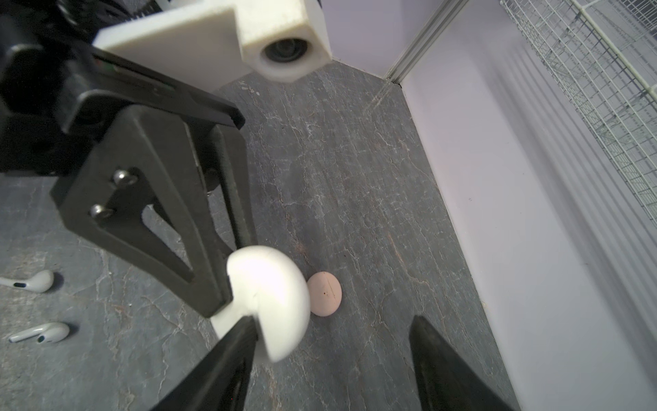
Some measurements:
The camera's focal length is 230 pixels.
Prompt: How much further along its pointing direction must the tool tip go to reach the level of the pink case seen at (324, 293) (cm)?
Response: 14.4 centimeters

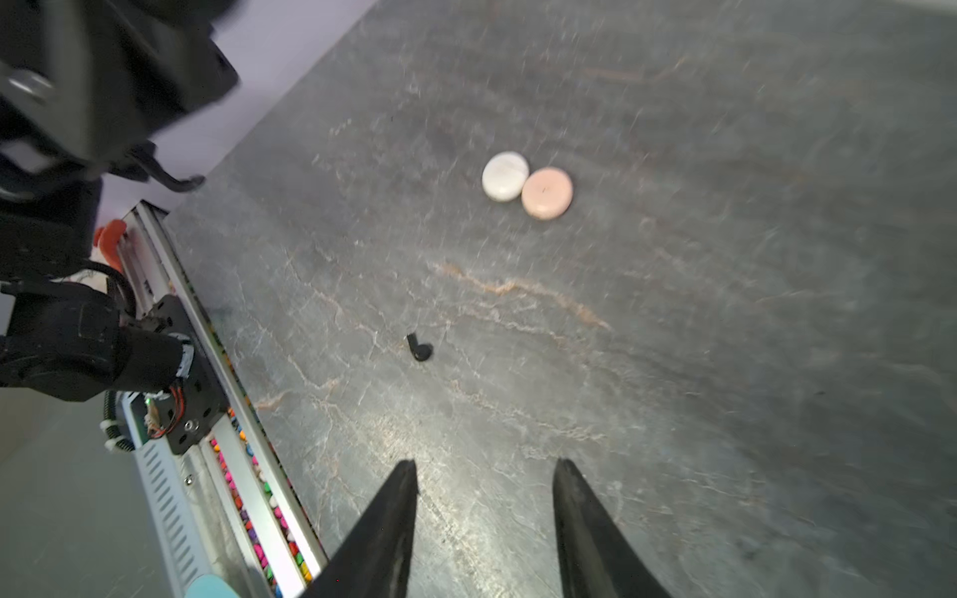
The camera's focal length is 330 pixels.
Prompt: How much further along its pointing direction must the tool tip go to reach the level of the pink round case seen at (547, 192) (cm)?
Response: 27.0 centimeters

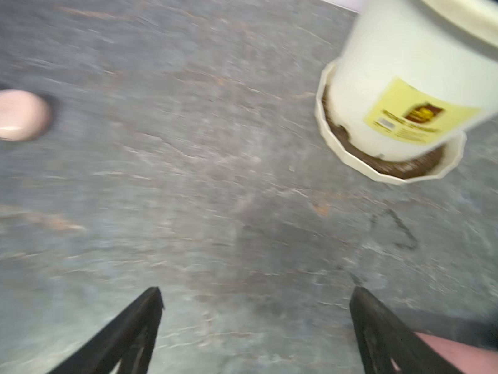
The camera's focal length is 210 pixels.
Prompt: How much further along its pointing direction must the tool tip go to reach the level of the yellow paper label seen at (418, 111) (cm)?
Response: 9.6 centimeters

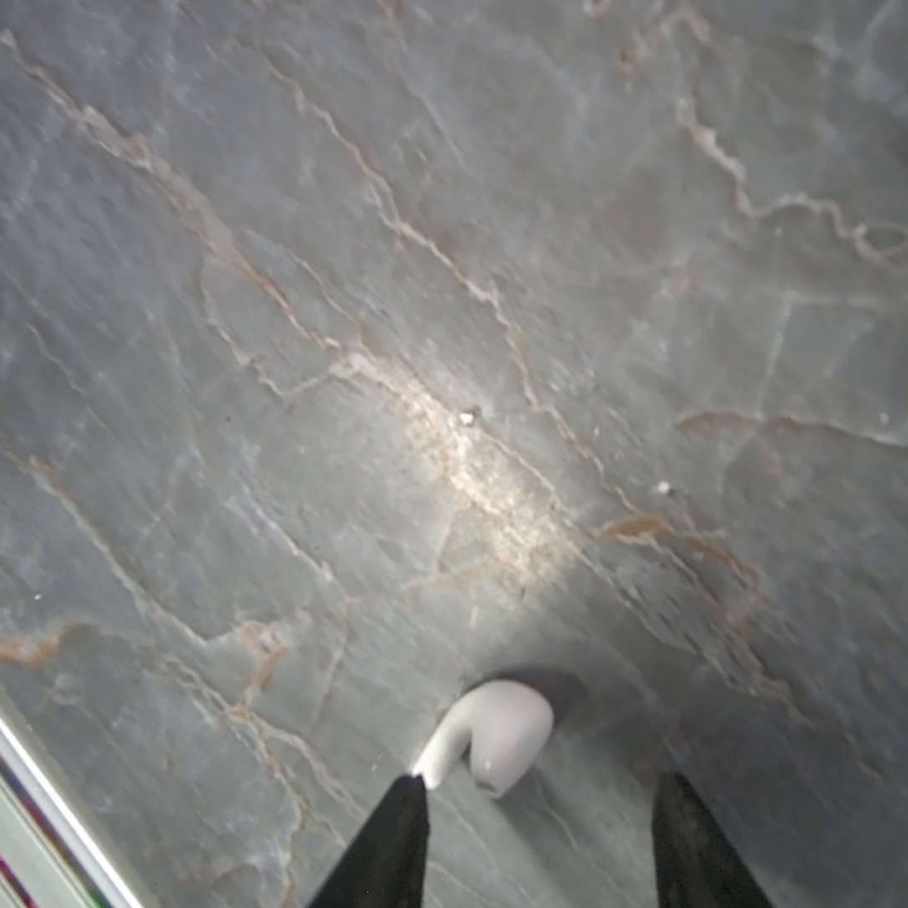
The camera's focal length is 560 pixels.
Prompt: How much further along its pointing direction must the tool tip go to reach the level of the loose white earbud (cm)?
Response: 0.7 centimeters

